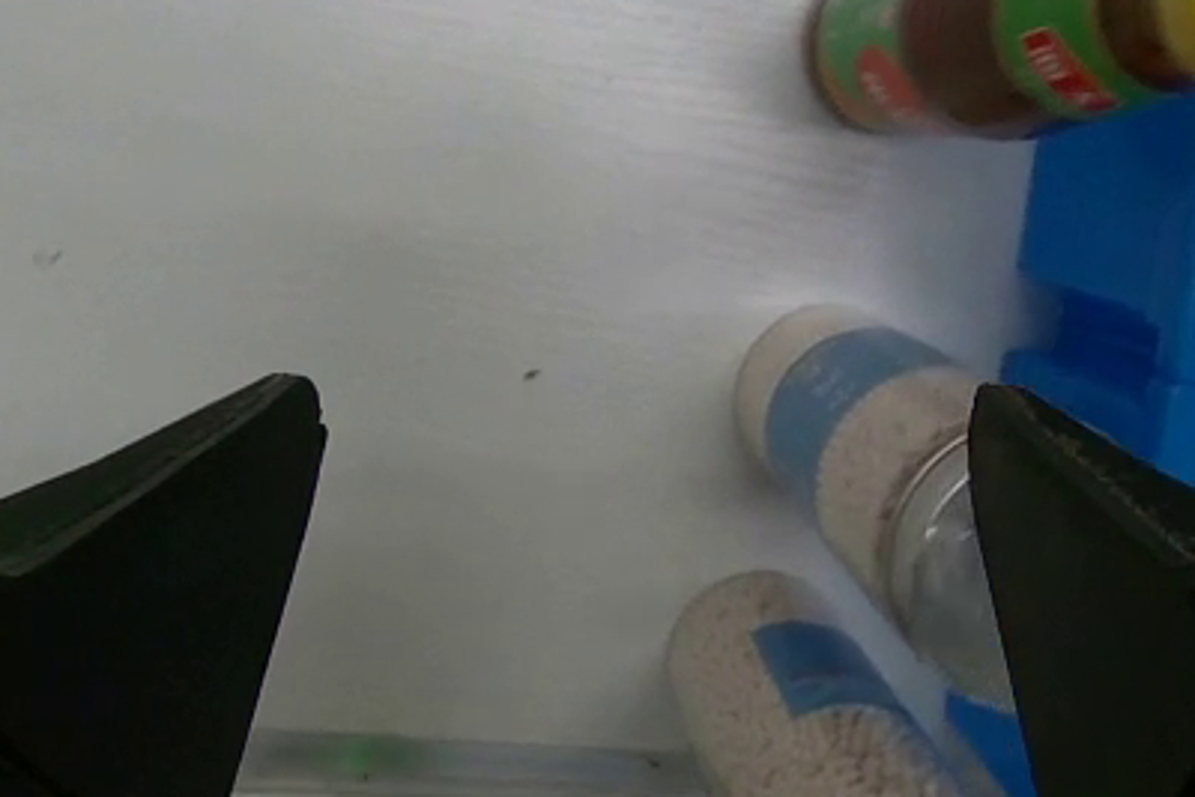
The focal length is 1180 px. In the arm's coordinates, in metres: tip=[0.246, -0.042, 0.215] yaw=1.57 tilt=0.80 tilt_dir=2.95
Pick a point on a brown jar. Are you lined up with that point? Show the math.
Brown jar: pixel (1032, 25)
Going straight down, the gripper lands at: (531, 264)
Gap right in the image ≈ 0.087 m
Gap up in the image ≈ 0.057 m
Image right, in the arm's axes = (cos(yaw), sin(yaw)) = (cos(1.57), sin(1.57)) = (0.001, 1.000)
Image up, in the arm's axes = (-sin(yaw), cos(yaw)) = (-1.000, 0.001)
Move = gap right · image right + gap up · image up = 0.087 · (0.001, 1.000) + 0.057 · (-1.000, 0.001) = (-0.057, 0.087) m
Goal = tip + move = (0.246, -0.042) + (-0.057, 0.087) = (0.189, 0.045) m
Distance to move = √((-0.057)² + 0.087²) = 0.104 m
Lined up (within 0.02 m)? 0.104 ≥ 0.02, so no
